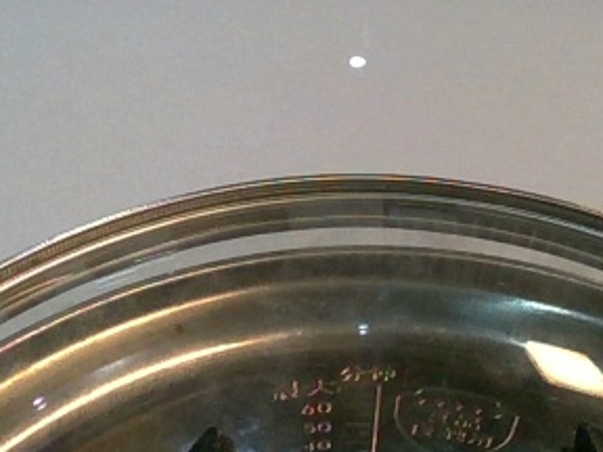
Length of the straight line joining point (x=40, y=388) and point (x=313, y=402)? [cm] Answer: About 6 centimeters apart.
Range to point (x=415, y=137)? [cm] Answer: Maybe 42 centimeters.
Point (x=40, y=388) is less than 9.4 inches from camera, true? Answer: yes
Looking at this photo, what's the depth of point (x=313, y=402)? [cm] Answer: Its depth is about 17 centimeters.
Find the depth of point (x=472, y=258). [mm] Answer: Around 179 millimeters.
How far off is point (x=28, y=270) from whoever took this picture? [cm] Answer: The depth is 17 centimeters.
